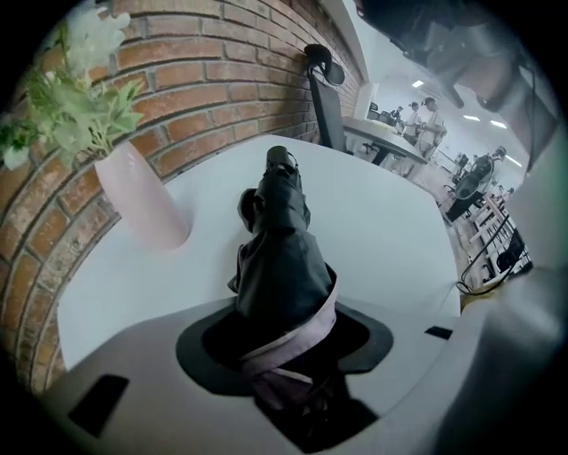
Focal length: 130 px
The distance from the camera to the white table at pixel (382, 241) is 0.17 m.
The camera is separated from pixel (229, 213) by 0.20 m.
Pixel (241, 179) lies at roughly 0.26 m from the camera.
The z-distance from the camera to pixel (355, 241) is 0.17 m.
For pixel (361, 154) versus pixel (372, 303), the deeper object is pixel (361, 154).
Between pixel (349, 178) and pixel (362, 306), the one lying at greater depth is pixel (349, 178).
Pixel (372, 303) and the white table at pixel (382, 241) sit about 0.09 m from each other.
